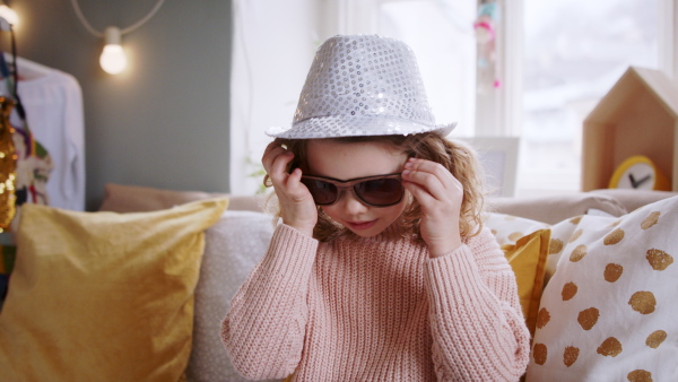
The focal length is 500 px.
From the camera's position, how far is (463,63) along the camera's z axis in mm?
2334

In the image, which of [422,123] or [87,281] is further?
[87,281]

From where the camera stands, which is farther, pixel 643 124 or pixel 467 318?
pixel 643 124

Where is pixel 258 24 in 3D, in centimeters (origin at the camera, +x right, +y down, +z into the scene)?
(-36, -74, 221)

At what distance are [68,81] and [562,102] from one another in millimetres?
2110

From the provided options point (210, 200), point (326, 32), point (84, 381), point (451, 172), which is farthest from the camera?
point (326, 32)

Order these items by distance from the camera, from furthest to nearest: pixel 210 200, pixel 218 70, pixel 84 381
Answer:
pixel 218 70 → pixel 210 200 → pixel 84 381

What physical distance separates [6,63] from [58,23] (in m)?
0.52

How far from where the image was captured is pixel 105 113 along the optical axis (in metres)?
2.27

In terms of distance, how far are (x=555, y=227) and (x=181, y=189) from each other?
5.26ft

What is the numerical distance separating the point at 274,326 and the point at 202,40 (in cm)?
159

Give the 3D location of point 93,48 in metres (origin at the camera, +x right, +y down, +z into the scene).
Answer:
(-1.12, -0.65, 2.26)

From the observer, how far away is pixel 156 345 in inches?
50.0

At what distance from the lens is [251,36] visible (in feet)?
7.11

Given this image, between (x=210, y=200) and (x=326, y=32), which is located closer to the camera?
(x=210, y=200)

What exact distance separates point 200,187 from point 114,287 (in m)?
0.87

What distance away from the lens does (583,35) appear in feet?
6.93

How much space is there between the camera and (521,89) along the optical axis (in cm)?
221

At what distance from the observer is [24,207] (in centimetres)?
149

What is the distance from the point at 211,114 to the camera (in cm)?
208

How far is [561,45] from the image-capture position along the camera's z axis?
84.8 inches

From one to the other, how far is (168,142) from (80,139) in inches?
14.2

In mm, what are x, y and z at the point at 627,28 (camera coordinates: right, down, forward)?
(1172, -658, 2012)
